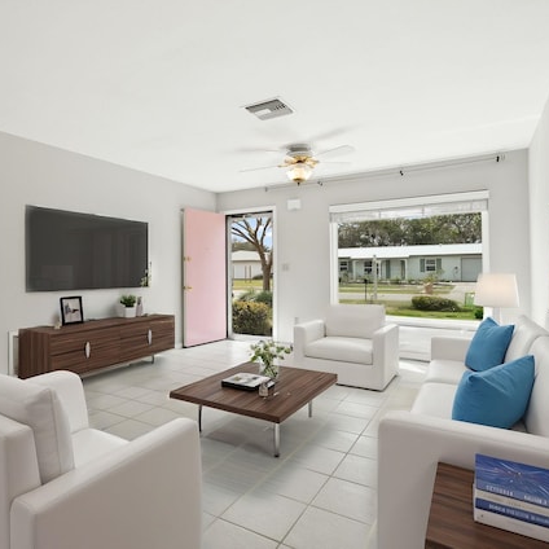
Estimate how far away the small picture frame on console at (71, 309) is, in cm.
452.9
